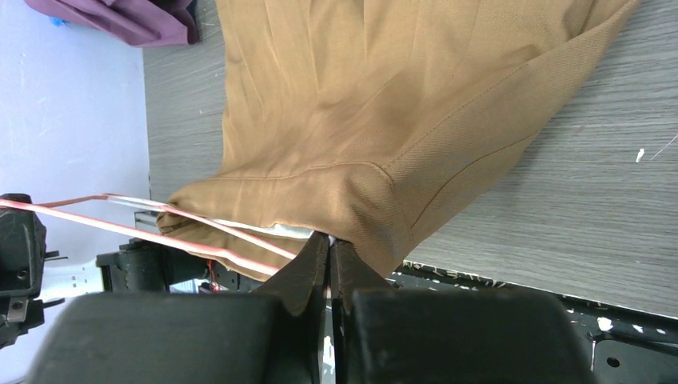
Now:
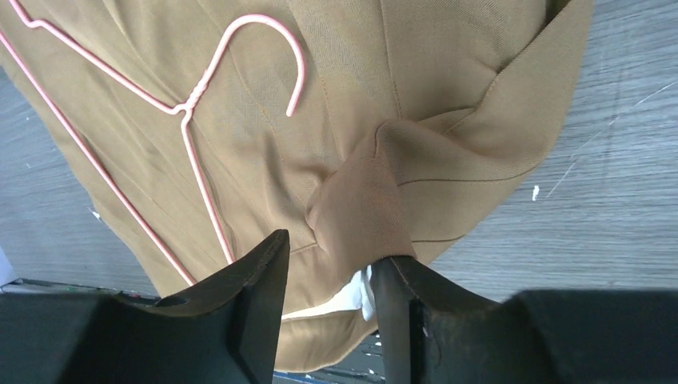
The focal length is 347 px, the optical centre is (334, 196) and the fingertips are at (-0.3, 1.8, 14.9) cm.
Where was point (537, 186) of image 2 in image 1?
[643, 149]
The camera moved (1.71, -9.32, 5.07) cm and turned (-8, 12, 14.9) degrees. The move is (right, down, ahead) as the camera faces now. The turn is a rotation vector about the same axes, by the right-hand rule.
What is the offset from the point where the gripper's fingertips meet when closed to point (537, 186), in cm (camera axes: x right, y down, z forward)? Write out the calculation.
In image 1: (643, 149)
Lens distortion: small
Without the rotation = (643, 149) rotated by (8, -12, -14.9) degrees = (517, 47)
Parallax in y = 47 − 186 = -139 px
Pixels from centre = 47 − 196 = -149 px
Depth = (focal length × move down − pixels from centre × move ahead) ÷ parallax = (347 × (-9.32) − (-149) × 5.07) ÷ (-139) = (-3234.04 − (-755.43)) ÷ (-139) = -2478.61 ÷ (-139) = 17.8 cm
Right of the camera = (x − centre x) × depth ÷ focal length = (537 − 334) × 17.8 ÷ 347 = 10.4 cm
Down from the camera = (y − centre y) × depth ÷ focal length = (186 − 196) × 17.8 ÷ 347 = -0.5 cm
From the fingertips = (right, down, depth) − fingertips = (10.4, -0.5, 17.8) − (-0.3, 1.8, 14.9) = (10.7, -2.3, 2.9) cm
Would the fingertips close on that exact spot? no
